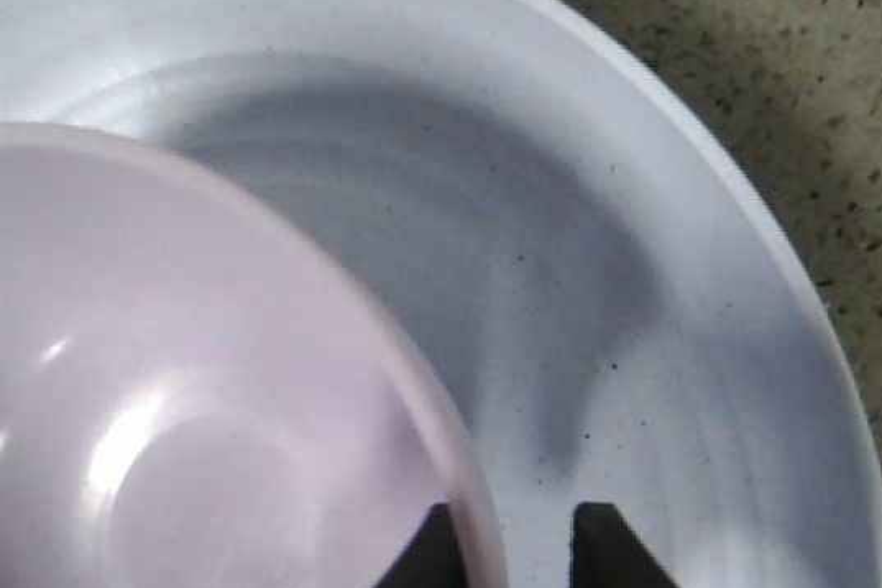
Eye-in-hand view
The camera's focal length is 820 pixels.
[request] Does the TCP fall short of the bowl after 20 mm along its heading?
A. No
B. Yes
[reply] B. Yes
[request] Estimate the distance between the fingertips and the plate at (608, 299).
A. 171 mm
B. 87 mm
C. 44 mm
D. 22 mm
[reply] C. 44 mm
[request] Which way should the end effector shift to line up with the bowl, left or right?
A. left
B. right
[reply] A. left
[request] How far is the bowl from the tool's pointing line, up or down, in the wrist camera image?
[reply] up: 3 mm
